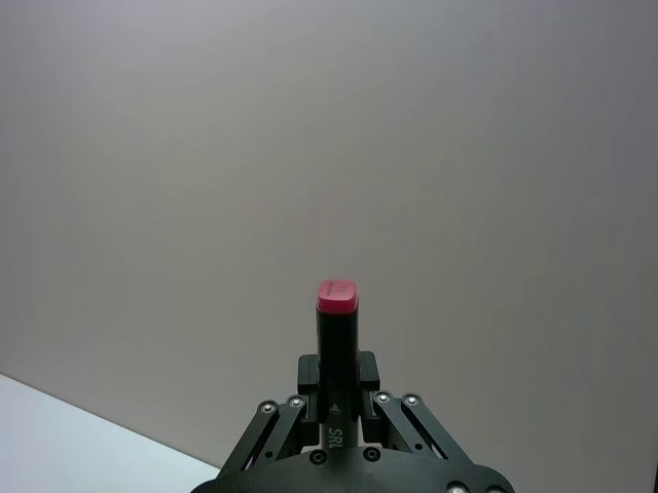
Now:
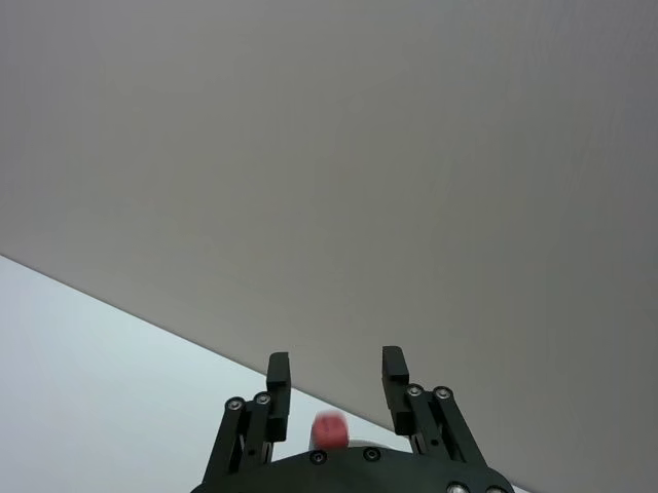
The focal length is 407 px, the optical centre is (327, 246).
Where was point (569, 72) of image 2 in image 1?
[459, 249]
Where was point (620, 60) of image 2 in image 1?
[487, 242]
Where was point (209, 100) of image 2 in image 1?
[219, 261]
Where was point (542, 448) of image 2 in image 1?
out of view
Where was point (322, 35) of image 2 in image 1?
[299, 221]
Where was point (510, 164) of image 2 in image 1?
[433, 308]
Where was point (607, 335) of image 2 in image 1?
[523, 435]
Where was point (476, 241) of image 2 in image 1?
[418, 364]
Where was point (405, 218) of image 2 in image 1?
[366, 348]
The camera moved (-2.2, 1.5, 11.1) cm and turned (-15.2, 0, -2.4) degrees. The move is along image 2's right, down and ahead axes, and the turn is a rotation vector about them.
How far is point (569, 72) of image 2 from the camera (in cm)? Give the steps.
In image 1: (459, 249)
Lens distortion: small
Corrected for the turn = (459, 249) rotated by (15.2, 0, 2.4) degrees = (465, 145)
Shift in x = 465 - 569 = -104 px
Pixels from centre = 465 - 327 = 138 px
Depth = (focal length × move right - pixels from centre × move ahead) / shift = (407 × (-2.2) - 138 × 11.1) / (-104) = (-895.4 - 1531.8) / (-104) = -2427.2 / (-104) = 23.3 cm
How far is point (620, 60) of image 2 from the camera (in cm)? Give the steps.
In image 1: (487, 242)
Lens distortion: small
Corrected for the turn = (487, 242) rotated by (15.2, 0, 2.4) degrees = (495, 138)
Shift in x = 495 - 620 = -125 px
Pixels from centre = 495 - 327 = 168 px
Depth = (focal length × move right - pixels from centre × move ahead) / shift = (407 × (-2.2) - 168 × 11.1) / (-125) = (-895.4 - 1864.8) / (-125) = -2760.2 / (-125) = 22.1 cm
